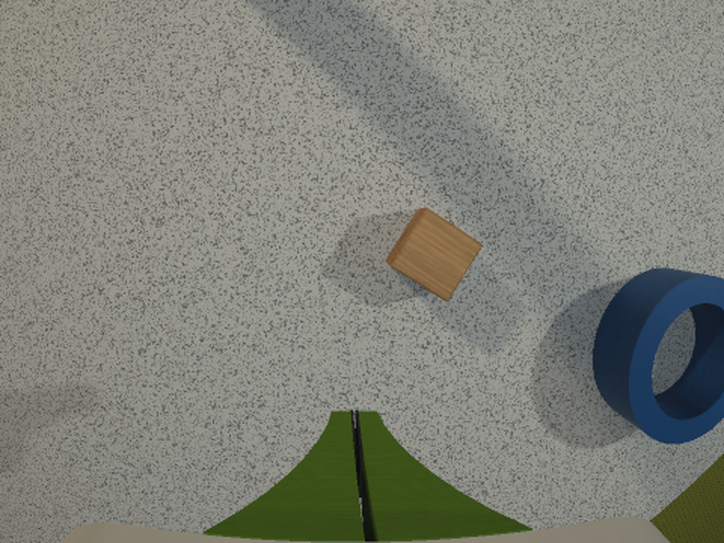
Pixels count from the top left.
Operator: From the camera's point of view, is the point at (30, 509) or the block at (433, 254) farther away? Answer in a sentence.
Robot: Of the block at (433, 254) and the point at (30, 509), the camera is farther from the point at (30, 509).
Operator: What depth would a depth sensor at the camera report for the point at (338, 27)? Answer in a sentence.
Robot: The estimated depth of the point at (338, 27) from the camera is 272 mm.
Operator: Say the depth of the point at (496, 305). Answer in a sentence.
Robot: The camera depth at the point at (496, 305) is 293 mm.
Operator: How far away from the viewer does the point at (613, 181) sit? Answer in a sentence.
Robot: Relative to the camera, the point at (613, 181) sits at a depth of 288 mm.
